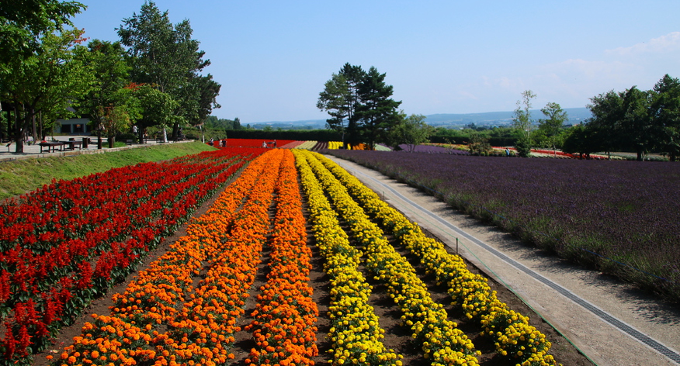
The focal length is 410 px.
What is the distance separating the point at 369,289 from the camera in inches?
280

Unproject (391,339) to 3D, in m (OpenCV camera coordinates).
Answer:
(0.77, 2.32, 6.14)

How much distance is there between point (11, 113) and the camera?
4000 centimetres

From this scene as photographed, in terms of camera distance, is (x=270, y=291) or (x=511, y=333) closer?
(x=511, y=333)

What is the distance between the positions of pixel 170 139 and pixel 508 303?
57405 millimetres

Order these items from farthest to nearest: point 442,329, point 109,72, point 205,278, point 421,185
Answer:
point 109,72, point 421,185, point 205,278, point 442,329

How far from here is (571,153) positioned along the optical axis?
170ft

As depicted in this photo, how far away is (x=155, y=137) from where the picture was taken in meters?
56.1

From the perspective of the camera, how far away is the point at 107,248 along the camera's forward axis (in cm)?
851

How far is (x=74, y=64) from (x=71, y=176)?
8.64 metres

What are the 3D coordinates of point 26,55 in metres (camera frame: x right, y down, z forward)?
(-12.44, -5.06, 16.15)

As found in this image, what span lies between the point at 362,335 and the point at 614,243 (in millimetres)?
6613

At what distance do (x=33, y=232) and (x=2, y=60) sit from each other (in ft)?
40.5

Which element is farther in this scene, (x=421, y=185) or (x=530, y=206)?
(x=421, y=185)

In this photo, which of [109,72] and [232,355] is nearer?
[232,355]

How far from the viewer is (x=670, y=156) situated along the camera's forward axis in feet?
154

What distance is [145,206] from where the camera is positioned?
35.2ft

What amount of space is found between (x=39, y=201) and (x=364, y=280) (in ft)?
31.1

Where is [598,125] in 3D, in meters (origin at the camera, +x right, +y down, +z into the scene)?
(32.78, -7.34, 52.18)

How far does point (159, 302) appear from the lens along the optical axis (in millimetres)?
6155

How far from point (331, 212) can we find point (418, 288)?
5.98 metres

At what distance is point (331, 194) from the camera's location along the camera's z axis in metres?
16.4

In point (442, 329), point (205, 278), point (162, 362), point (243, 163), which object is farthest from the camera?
point (243, 163)
